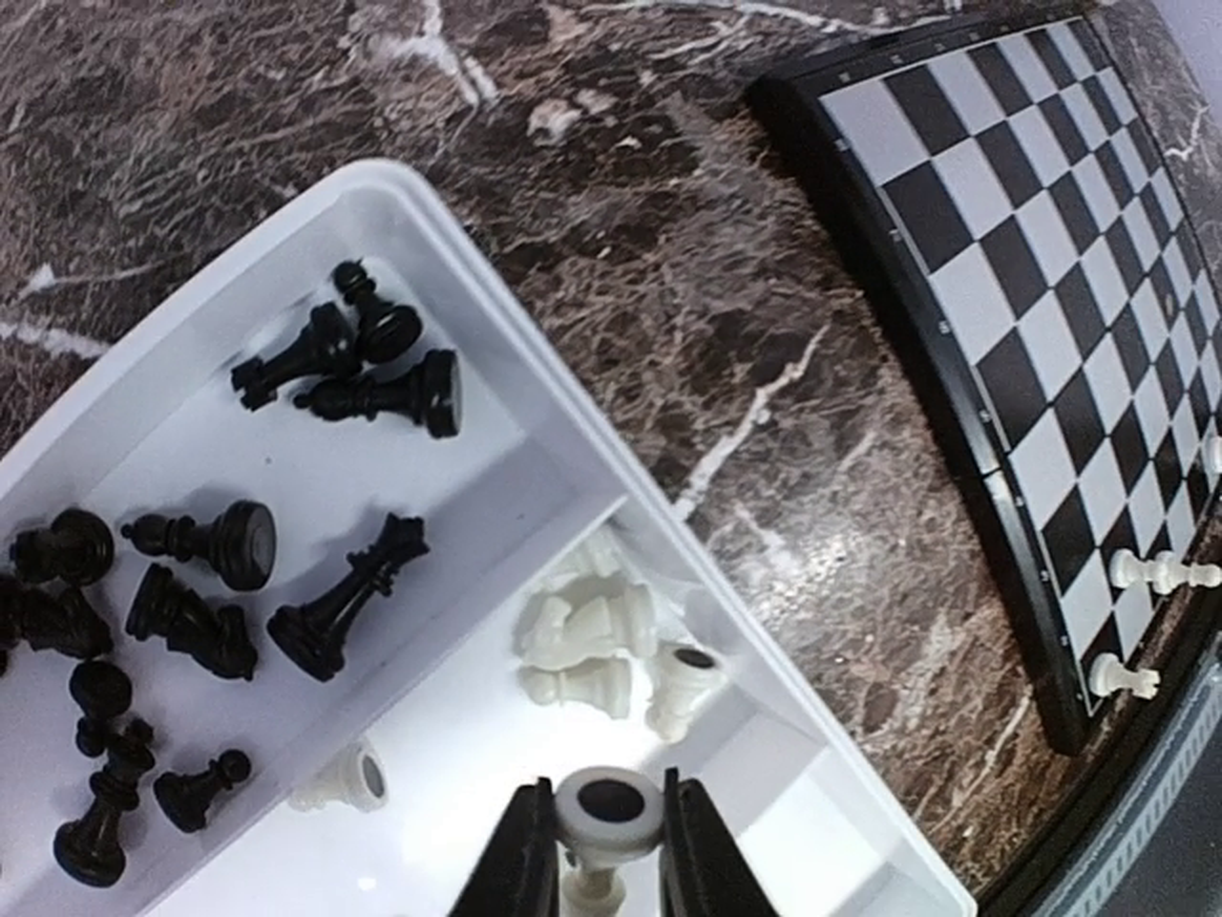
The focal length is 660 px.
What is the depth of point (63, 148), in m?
0.123
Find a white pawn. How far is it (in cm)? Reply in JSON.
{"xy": [600, 682], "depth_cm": 14.9}
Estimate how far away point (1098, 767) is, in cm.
23.0
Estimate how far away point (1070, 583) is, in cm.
19.6
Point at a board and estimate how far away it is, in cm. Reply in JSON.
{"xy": [982, 167], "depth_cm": 19.0}
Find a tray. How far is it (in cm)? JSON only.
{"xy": [149, 434], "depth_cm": 12.7}
